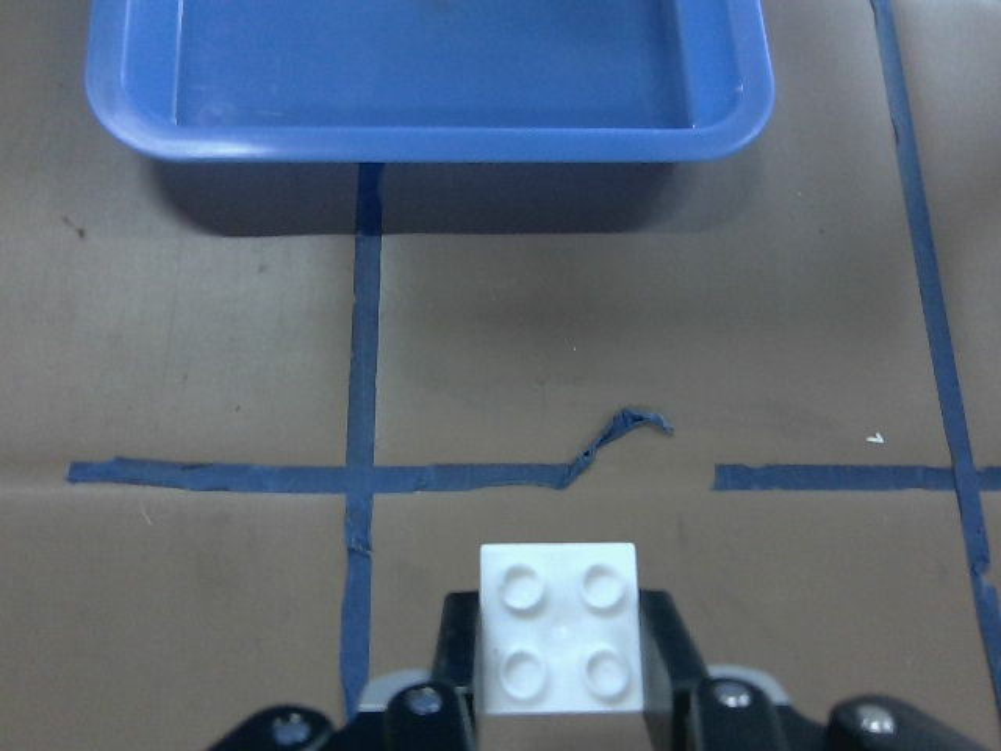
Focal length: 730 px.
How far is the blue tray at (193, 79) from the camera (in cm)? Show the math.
Physical size ≈ 26.0 cm
Edges: (86, 81), (771, 81)
Size in pixels = 771 - 86 = 685 px
Depth = focal length × physical size / size in pixels = 730 × 26.0 / 685 = 27.7 cm
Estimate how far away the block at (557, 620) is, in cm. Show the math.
Physical size ≈ 3.2 cm
Edges: (556, 545), (560, 712)
Size in pixels = √((560 - 556)² + (712 - 545)²) = 167 px
Depth = focal length × physical size / size in pixels = 730 × 3.2 / 167 = 14.0 cm
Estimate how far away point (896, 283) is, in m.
0.309
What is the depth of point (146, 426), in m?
0.265
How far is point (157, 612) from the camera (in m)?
0.249
